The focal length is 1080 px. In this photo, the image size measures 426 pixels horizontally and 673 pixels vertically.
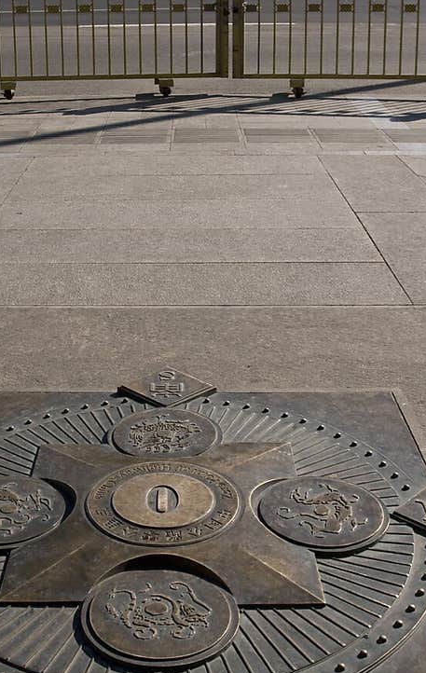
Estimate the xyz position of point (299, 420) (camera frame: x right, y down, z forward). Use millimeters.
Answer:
(335, 325, 4262)

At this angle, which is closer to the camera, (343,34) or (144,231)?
(144,231)

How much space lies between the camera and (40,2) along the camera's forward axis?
973 inches

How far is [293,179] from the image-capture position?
809 cm

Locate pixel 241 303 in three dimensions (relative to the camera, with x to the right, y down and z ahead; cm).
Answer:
(15, -17, 553)

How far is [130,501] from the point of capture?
12.0 feet

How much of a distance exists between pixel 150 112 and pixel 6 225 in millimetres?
4453

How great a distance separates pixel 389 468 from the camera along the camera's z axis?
3.95 meters

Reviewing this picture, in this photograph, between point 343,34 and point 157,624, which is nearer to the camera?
point 157,624

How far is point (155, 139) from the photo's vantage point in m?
9.64

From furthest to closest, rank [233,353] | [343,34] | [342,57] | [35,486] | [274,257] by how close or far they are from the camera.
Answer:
[343,34]
[342,57]
[274,257]
[233,353]
[35,486]

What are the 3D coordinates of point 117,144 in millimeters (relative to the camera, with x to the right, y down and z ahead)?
(-837, -1696, 9418)

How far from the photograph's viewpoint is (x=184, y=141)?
9.50 meters

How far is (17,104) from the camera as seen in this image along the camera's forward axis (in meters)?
11.6

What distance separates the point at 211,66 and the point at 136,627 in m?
11.7

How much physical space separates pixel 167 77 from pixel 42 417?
821 centimetres

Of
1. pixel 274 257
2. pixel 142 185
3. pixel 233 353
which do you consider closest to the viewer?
pixel 233 353

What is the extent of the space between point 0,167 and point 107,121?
2.20m

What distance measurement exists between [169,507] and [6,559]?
56 centimetres

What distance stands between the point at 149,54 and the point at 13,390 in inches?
447

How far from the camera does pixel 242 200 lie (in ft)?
24.5

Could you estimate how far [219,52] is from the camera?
1220cm

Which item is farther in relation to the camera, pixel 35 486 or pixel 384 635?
pixel 35 486
